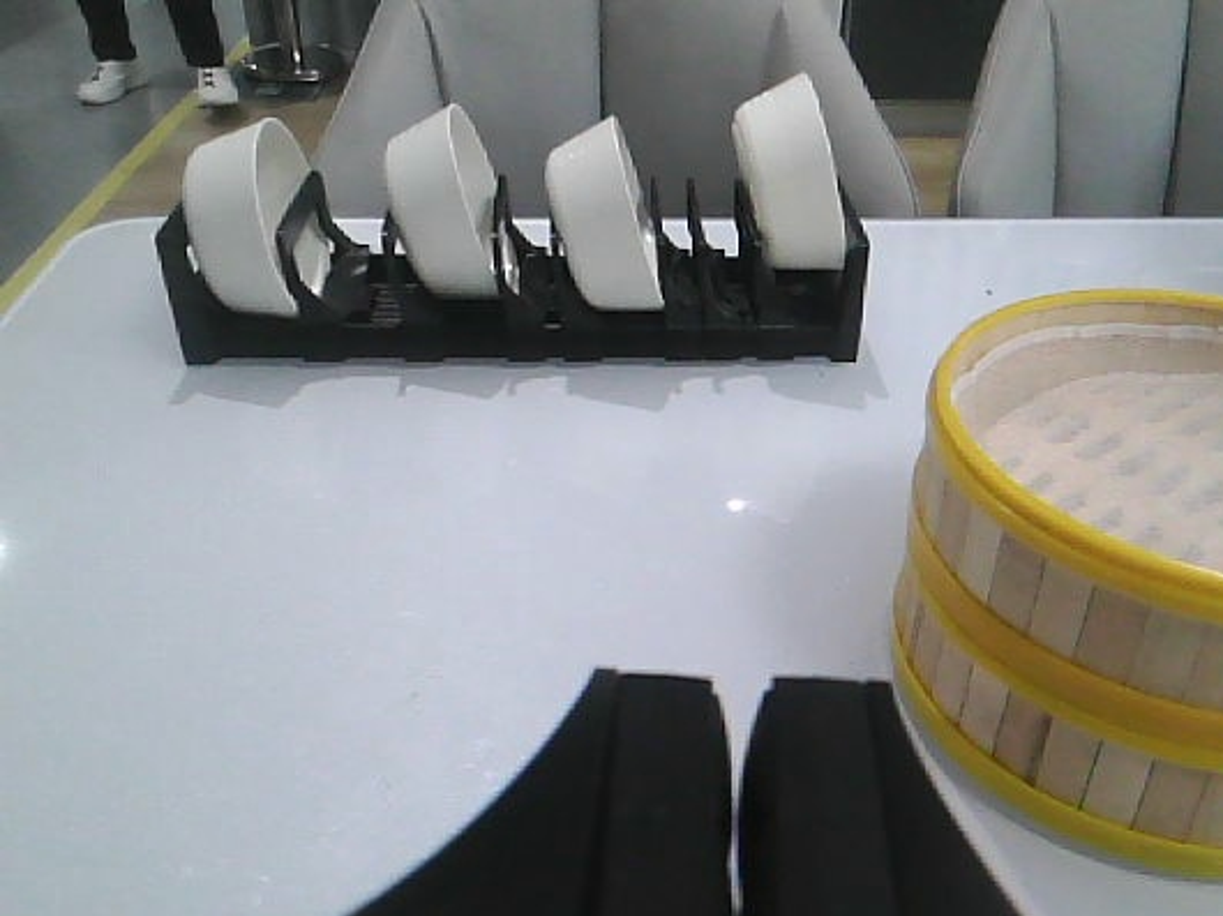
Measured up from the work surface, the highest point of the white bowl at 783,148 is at 15cm.
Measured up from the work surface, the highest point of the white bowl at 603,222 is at 12cm.
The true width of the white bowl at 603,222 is 5cm.
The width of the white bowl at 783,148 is 5cm.
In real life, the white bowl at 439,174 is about 10cm long.
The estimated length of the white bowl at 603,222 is 10cm.
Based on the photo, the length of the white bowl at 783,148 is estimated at 10cm.
